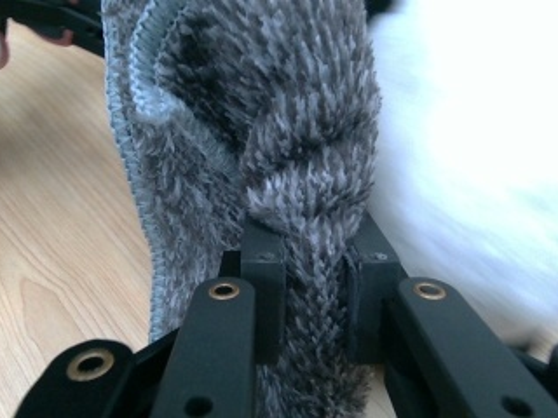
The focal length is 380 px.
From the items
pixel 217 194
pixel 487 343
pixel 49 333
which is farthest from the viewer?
pixel 49 333

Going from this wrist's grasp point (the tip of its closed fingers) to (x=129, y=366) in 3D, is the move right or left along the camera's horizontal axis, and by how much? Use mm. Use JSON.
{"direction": "left", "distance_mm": 29}

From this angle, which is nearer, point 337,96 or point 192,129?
point 337,96

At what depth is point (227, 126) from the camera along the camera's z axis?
0.094 metres

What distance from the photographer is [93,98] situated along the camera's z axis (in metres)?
0.267

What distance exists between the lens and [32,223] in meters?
0.227

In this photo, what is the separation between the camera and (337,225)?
8.2cm

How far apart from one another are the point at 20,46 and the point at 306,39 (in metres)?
0.331

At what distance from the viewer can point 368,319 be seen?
0.077 meters

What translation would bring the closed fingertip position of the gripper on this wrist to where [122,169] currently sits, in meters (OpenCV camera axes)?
(-0.105, -0.031, 0.124)

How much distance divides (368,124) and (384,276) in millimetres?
32

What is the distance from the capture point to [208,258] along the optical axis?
0.119 meters

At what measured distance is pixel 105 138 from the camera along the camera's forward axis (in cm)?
24.9

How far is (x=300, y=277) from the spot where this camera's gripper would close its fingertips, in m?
0.033

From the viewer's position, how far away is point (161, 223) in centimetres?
13.3

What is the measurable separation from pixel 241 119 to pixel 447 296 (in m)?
0.059

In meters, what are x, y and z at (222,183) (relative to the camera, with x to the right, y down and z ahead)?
(-0.016, -0.007, 0.106)

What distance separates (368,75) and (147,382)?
0.235ft

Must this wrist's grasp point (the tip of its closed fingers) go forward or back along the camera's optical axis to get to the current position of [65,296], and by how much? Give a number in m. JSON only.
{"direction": "forward", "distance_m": 0.091}

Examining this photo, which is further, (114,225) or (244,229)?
(114,225)

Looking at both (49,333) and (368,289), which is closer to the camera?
(368,289)

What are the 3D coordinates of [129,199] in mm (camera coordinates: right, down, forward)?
(-89, -6, 225)

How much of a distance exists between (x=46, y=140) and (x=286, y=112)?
24.0cm

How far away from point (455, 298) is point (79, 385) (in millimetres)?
63

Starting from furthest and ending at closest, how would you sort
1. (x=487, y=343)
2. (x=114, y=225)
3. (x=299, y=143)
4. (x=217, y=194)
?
(x=114, y=225)
(x=217, y=194)
(x=299, y=143)
(x=487, y=343)

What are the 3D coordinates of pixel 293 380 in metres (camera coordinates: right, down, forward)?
(0.003, 0.039, 0.085)

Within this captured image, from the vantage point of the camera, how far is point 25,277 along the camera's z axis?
21.2cm
